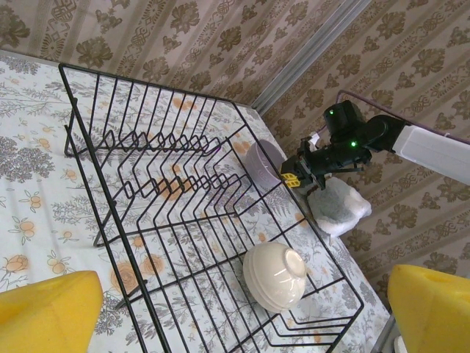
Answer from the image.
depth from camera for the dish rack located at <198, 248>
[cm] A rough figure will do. 46 cm.
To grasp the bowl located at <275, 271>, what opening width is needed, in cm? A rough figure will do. 10 cm.
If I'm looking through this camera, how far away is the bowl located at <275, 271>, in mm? 429 mm.
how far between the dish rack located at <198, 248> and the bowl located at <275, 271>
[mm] 127 mm.
